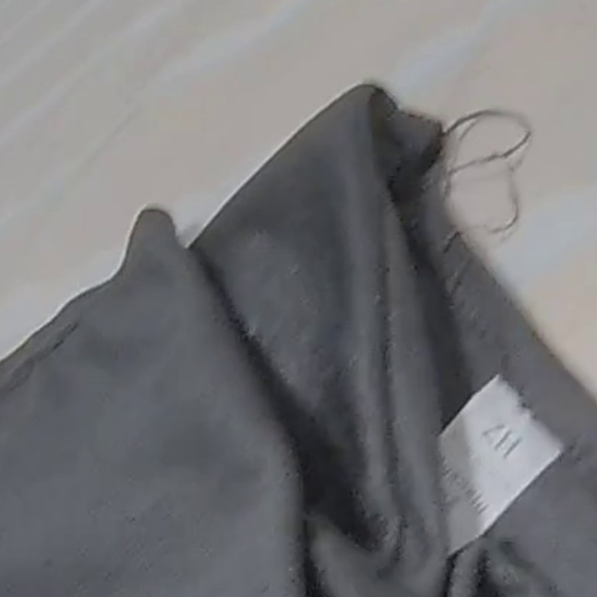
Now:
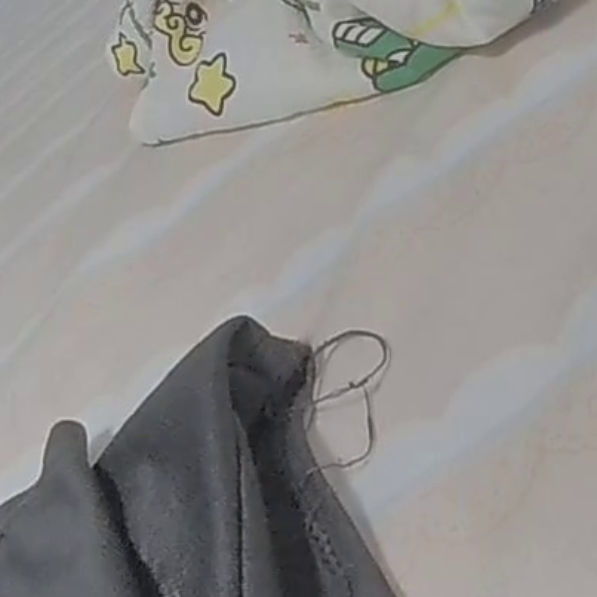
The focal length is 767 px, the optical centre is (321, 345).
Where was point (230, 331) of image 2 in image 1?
[362, 95]
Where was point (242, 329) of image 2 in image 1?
[374, 96]
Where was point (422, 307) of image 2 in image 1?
[565, 90]
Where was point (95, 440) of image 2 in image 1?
[188, 225]
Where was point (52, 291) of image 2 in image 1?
[125, 106]
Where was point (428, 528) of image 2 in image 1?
[588, 291]
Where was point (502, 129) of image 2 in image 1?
out of view
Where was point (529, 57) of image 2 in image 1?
out of view
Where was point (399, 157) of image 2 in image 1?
out of view
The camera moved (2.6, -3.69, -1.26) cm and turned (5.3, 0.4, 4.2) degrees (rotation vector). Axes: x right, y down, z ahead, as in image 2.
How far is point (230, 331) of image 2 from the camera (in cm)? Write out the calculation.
Same point in image 1: (362, 95)
Lens distortion: too large to triangulate
Depth by eye ≈ 18.1 cm
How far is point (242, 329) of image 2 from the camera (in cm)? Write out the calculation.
Same point in image 1: (374, 96)
Lens distortion: too large to triangulate
Depth by eye ≈ 18.3 cm
